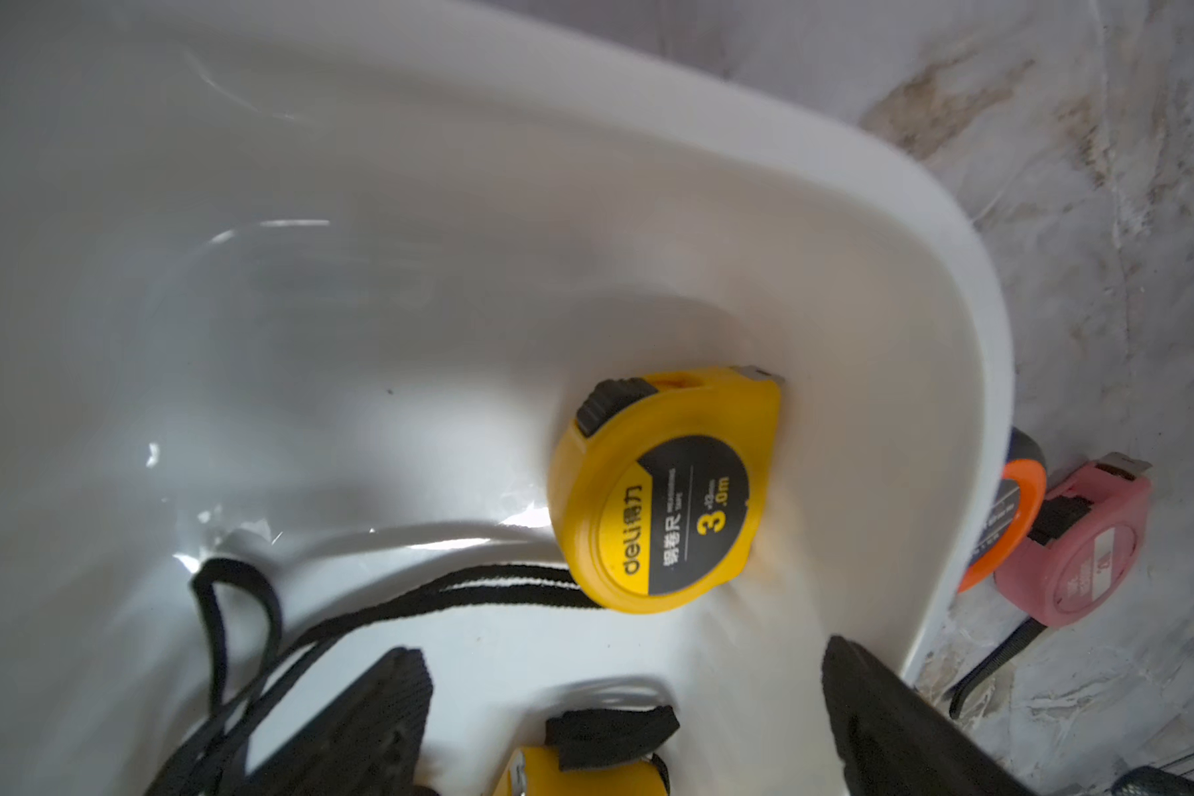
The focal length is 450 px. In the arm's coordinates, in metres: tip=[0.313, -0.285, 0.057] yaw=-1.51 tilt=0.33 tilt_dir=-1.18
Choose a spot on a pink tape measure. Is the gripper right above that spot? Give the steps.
Pink tape measure: at (1073, 559)
Spot straight below the gripper: (611, 625)
Gap right in the picture ≈ 0.193 m
Gap up in the picture ≈ -0.034 m, ignoring height (the point only appears above the landing spot because of the viewpoint)
Picture right, in the arm's axes = (cos(yaw), sin(yaw)) = (cos(-1.51), sin(-1.51)) = (0.061, -0.998)
Picture up, in the arm's axes = (-sin(yaw), cos(yaw)) = (0.998, 0.061)
Move = gap right * picture right + gap up * picture up = 0.193 * (0.061, -0.998) + (-0.034) * (0.998, 0.061) = (-0.022, -0.195) m
Target = tip + move = (0.313, -0.285) + (-0.022, -0.195) = (0.291, -0.480) m
Distance to move = sqrt((-0.022)^2 + (-0.195)^2) = 0.196 m
Lined up (within 0.02 m)? 0.196 >= 0.02, so no
